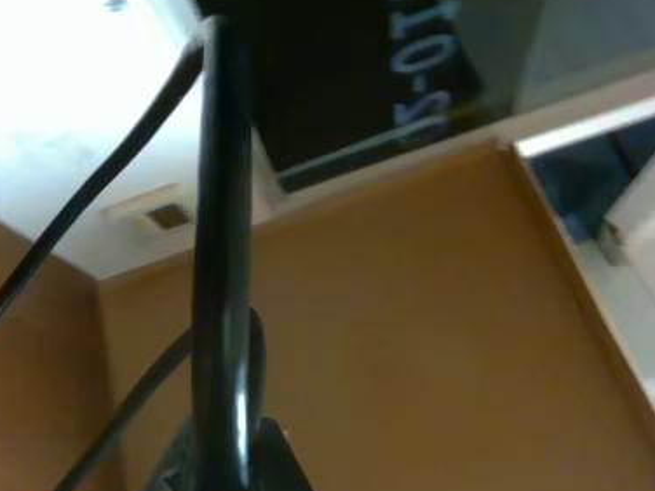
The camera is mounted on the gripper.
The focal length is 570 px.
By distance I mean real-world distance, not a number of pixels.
Input: How far is the point at column 441, row 312 located from the point at column 342, row 96?
Output: Approximately 0.375 meters.
Input: I'd like the distance from the camera to the point at column 356, row 476.
Output: Approximately 0.869 meters.
Input: What is the true 3D distance from the point at column 2, row 13 to the point at column 577, row 213?
Output: Approximately 3.224 meters.
Input: Estimate how far from the lens the point at column 577, row 213 is.
Output: Approximately 3.272 meters.
Input: Determine the distance from the point at column 356, row 476 to the point at column 321, row 228.
Output: Approximately 0.419 meters.
Input: Checking: how far is the point at column 441, row 312 from my camera right now?
Output: Approximately 0.938 meters.
